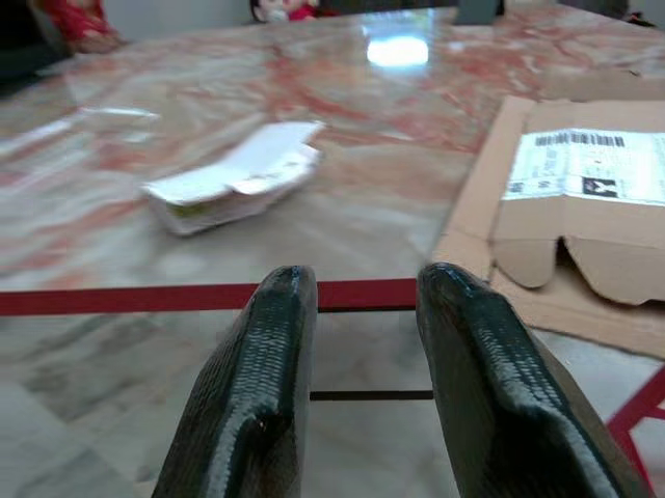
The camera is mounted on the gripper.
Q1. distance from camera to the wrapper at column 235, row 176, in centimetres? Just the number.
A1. 25.7

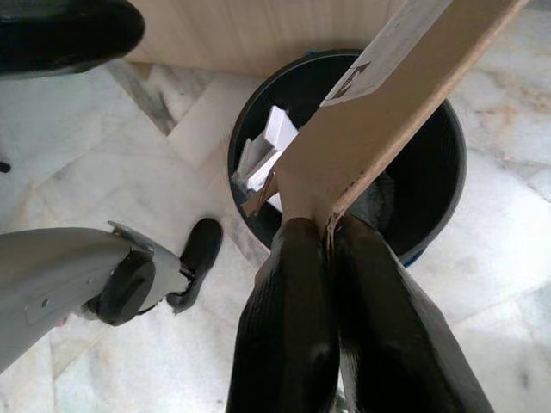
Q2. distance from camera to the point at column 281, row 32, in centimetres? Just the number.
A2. 49.2

